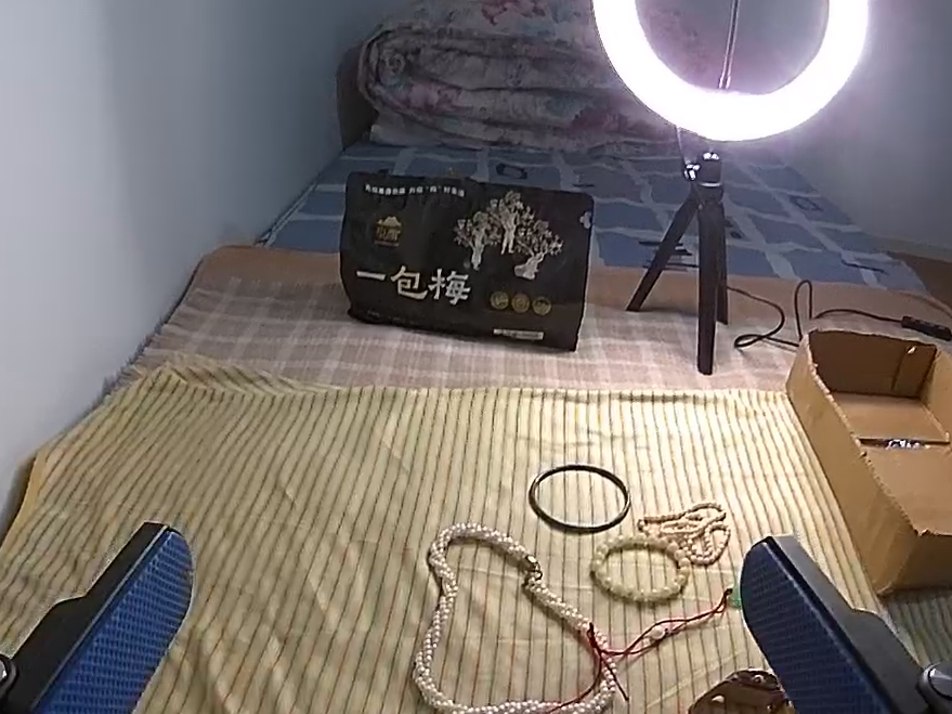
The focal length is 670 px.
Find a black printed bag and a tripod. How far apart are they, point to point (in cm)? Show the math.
Black printed bag: at (434, 255), depth ≈ 62.4 cm
Tripod: at (705, 206), depth ≈ 59.1 cm
Gap across the image ≈ 25.9 cm
Depth gap = 62.4 - 59.1 = 3.3 cm
Distance = sqrt(gap across the image^2 + depth gap^2) = sqrt(25.9^2 + 3.3^2) = 26.1 cm
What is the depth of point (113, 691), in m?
0.08
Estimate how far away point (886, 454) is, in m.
0.48
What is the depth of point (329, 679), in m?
0.33
